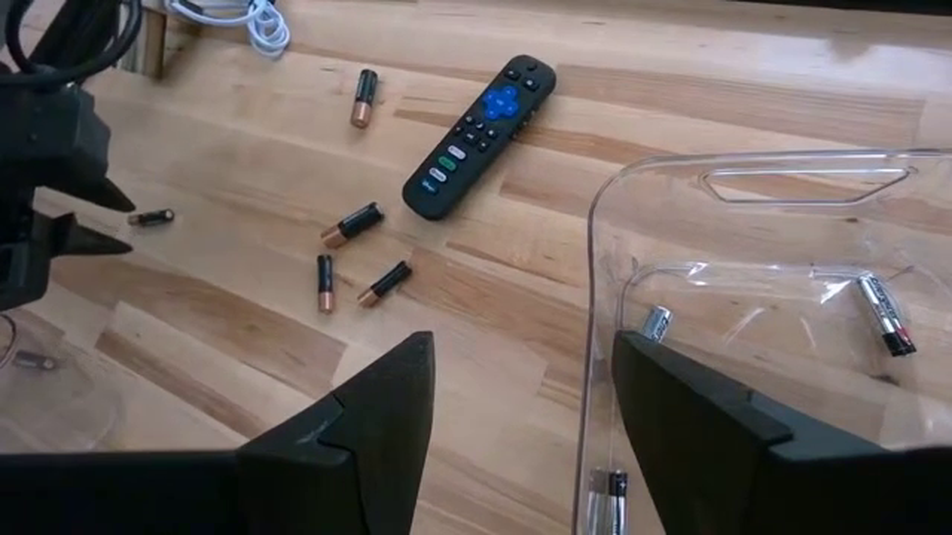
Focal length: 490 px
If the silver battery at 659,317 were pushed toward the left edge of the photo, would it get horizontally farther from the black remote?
no
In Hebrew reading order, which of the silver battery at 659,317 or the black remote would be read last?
the black remote
